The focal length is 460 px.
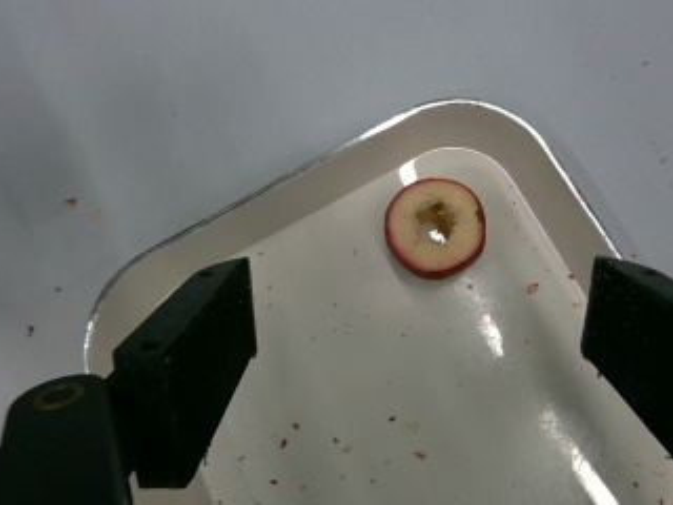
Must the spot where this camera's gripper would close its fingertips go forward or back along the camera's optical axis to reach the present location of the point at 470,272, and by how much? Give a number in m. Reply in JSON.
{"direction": "forward", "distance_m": 0.028}

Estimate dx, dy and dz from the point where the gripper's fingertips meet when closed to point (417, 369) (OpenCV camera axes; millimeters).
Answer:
(6, 29, 26)

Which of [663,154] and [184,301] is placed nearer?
[184,301]

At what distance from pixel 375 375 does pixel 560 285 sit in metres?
0.063

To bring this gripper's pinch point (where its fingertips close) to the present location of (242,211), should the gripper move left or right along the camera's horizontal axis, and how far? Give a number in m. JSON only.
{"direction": "left", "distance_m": 0.047}

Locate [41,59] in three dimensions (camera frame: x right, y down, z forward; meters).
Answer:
(-0.115, -0.075, 0.188)

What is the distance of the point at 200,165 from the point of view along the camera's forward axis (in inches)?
6.57

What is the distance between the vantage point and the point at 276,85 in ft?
0.548

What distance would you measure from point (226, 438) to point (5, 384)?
8.2 centimetres

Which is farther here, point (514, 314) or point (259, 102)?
point (259, 102)

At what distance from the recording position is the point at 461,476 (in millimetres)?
130

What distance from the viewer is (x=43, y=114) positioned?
18.3 cm

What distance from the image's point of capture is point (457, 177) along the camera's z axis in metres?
0.145

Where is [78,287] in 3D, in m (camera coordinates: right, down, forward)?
(-0.089, 0.012, 0.167)

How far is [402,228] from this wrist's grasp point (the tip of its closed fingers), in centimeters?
2.1

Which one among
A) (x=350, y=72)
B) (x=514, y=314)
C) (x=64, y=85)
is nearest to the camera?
(x=514, y=314)

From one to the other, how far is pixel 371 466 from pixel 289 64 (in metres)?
0.138

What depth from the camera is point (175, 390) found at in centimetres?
6.7

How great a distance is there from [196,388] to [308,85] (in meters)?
0.123

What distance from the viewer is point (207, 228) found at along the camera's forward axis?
0.470 ft

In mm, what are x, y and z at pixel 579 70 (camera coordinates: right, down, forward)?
(82, -62, 147)

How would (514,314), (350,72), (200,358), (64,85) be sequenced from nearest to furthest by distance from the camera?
(200,358) → (514,314) → (350,72) → (64,85)

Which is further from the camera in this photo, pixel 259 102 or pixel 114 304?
pixel 259 102

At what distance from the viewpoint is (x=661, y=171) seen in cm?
13.6

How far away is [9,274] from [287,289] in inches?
4.07

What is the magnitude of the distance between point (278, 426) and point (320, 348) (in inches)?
1.05

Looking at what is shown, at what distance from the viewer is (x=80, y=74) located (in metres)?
0.183
